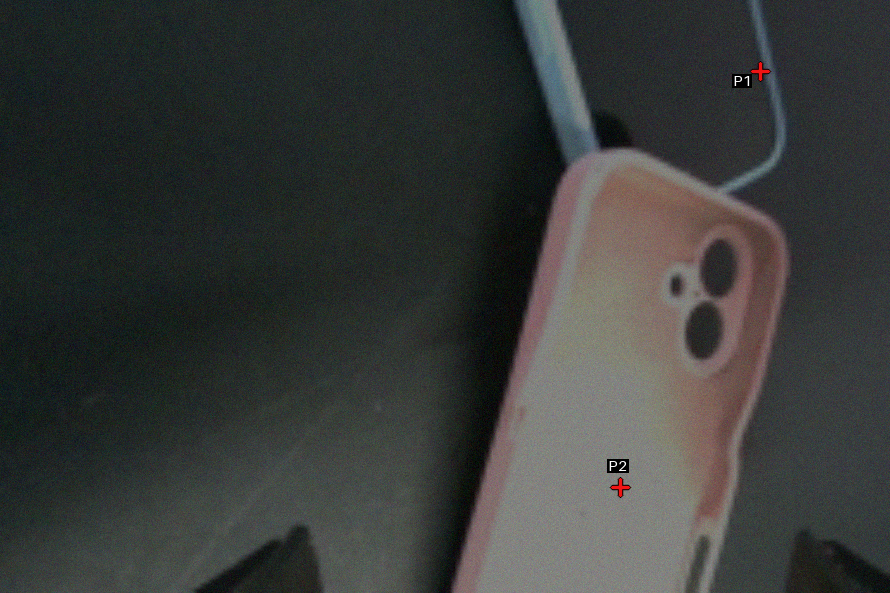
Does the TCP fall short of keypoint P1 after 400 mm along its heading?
no
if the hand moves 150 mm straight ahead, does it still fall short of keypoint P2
no
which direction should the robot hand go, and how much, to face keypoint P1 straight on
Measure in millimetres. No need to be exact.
right: 62 mm, up: 48 mm
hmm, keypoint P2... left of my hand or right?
right
